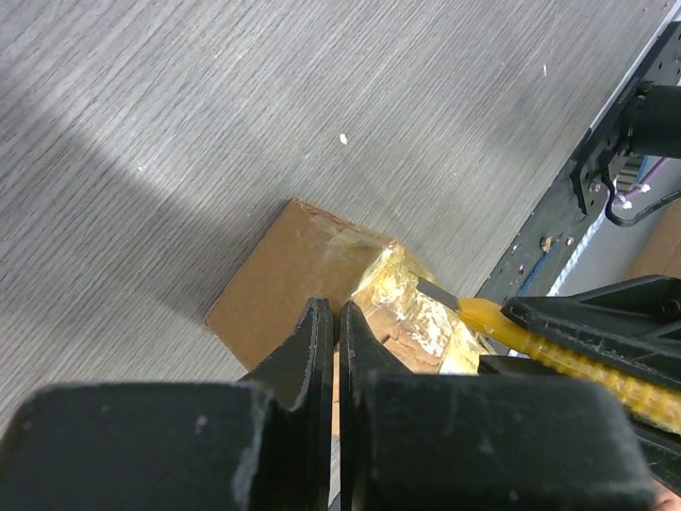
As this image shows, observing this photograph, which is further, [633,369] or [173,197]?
[173,197]

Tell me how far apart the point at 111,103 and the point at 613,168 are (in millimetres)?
427

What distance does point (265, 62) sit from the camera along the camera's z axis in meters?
0.172

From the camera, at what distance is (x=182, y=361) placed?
19.2cm

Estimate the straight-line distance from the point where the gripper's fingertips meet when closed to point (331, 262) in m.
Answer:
0.017

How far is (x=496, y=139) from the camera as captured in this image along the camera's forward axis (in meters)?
0.288

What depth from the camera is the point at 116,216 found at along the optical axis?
156mm

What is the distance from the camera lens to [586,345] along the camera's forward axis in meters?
0.113

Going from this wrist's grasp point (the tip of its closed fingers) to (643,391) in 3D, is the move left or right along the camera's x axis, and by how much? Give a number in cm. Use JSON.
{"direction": "right", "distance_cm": 8.3}

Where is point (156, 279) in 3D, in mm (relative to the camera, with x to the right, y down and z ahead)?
(-76, 9, 172)

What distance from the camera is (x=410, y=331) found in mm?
153

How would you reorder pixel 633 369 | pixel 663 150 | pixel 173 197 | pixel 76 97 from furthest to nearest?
pixel 663 150
pixel 173 197
pixel 76 97
pixel 633 369

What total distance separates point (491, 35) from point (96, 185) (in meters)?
0.233

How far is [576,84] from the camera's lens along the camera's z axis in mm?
331

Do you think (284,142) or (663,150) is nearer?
(284,142)

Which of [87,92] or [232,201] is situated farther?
[232,201]

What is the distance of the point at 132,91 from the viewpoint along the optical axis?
14.6 cm

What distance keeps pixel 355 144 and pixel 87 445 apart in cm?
19.9

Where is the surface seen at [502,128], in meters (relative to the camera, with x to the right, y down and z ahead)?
(0.112, -0.090, 0.288)

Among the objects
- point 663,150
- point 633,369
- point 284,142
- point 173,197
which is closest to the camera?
point 633,369

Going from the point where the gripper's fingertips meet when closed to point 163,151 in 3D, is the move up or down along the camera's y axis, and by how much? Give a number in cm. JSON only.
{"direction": "up", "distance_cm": 5.9}

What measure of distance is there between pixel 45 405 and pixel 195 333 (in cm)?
16.7

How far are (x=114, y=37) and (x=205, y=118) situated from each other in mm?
39

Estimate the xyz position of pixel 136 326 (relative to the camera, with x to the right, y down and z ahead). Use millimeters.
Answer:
(-85, 29, 173)

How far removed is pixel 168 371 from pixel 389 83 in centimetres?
17.7

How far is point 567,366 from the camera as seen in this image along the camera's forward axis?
0.120 m

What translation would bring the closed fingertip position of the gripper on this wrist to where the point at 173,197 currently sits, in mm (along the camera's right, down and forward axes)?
(-63, -42, 17)
